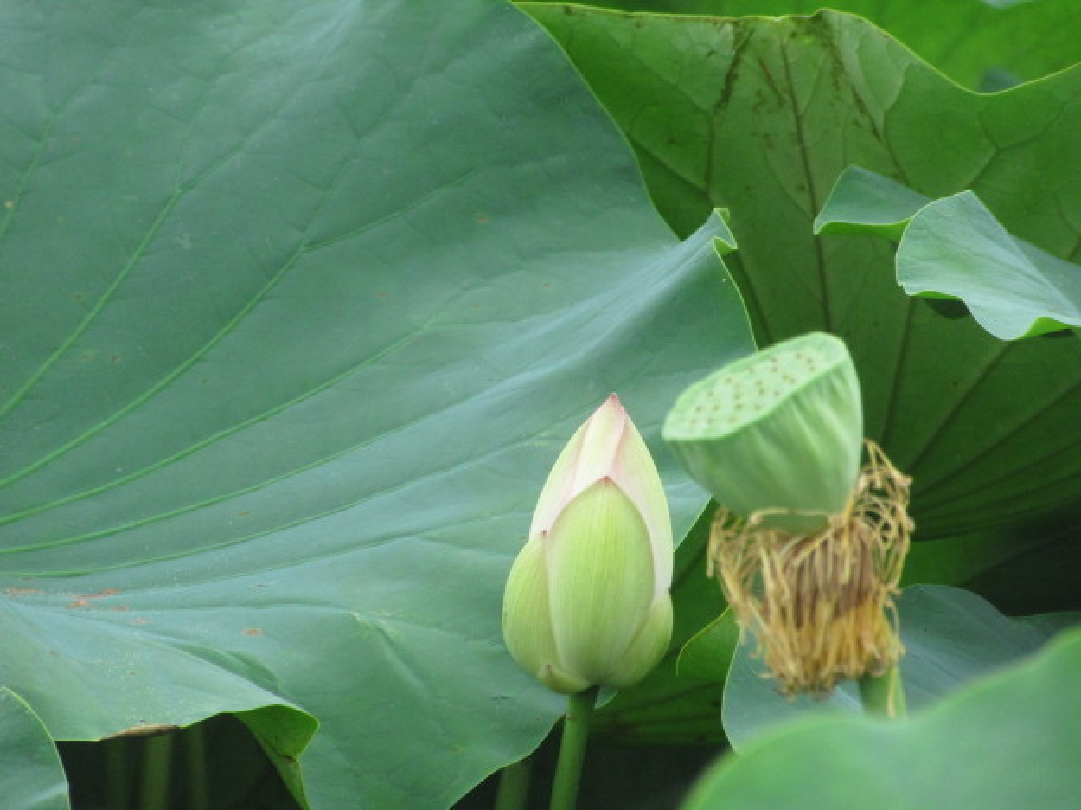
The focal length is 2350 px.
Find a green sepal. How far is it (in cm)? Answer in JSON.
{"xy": [599, 580], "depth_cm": 87.9}
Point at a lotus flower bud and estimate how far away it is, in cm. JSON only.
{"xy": [594, 565], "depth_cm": 87.6}
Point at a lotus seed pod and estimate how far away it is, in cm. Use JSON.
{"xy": [775, 433], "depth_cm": 68.1}
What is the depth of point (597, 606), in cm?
88.7
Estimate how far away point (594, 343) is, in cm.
117.2
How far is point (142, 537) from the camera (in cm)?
114.6
